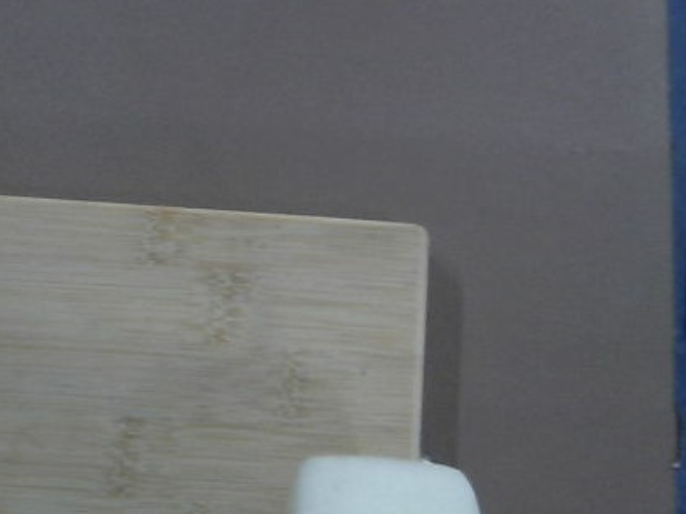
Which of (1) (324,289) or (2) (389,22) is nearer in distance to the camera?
(1) (324,289)

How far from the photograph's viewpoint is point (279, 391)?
0.192 metres

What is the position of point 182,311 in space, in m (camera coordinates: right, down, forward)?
(-0.040, 0.014, 0.194)

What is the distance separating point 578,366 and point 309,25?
0.404 feet

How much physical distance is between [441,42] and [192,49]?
0.072 metres

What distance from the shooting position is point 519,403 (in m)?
0.211

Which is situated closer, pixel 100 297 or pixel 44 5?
pixel 100 297

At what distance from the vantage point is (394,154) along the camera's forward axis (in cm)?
22.2

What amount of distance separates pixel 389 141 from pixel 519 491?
0.102m

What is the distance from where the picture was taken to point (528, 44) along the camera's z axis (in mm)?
230

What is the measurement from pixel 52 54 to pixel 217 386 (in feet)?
0.357

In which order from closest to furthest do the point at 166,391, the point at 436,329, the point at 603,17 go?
the point at 166,391 → the point at 436,329 → the point at 603,17

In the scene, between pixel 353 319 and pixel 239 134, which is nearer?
pixel 353 319

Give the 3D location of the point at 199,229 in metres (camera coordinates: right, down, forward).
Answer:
(-0.037, -0.007, 0.198)

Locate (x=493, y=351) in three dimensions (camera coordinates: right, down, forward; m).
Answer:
(0.041, 0.026, 0.213)

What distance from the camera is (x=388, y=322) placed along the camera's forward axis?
0.197 m

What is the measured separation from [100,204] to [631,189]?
0.482 ft

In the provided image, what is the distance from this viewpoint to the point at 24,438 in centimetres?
18.6

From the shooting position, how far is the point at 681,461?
212 millimetres

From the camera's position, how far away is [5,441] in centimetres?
18.6

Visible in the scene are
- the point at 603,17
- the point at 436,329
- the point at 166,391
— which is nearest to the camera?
the point at 166,391

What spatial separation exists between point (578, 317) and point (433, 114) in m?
0.070

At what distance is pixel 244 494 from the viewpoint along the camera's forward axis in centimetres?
18.7
